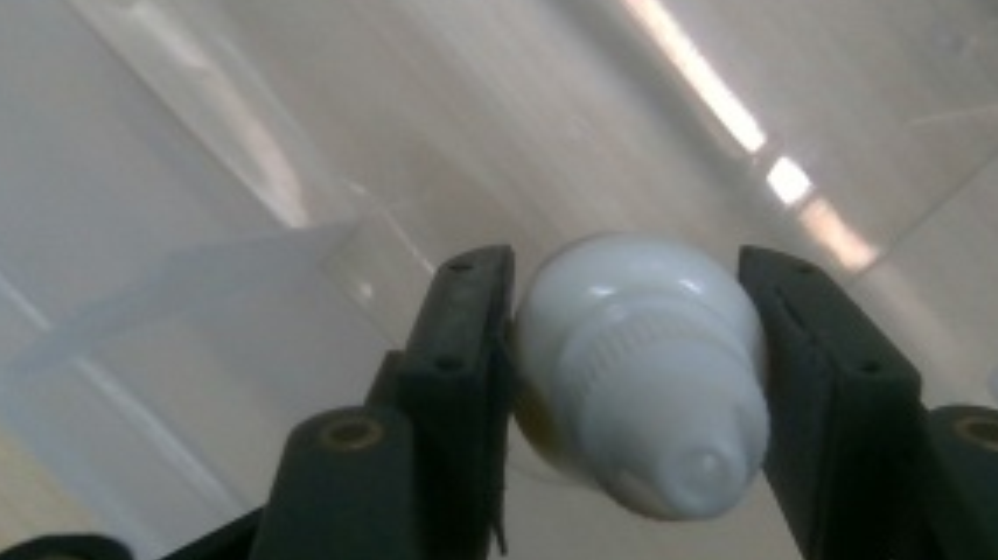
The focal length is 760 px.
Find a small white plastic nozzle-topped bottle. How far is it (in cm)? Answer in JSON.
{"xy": [639, 334], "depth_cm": 7.7}
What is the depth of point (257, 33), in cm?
18.1
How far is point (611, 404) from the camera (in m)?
0.074
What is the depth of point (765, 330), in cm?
9.2
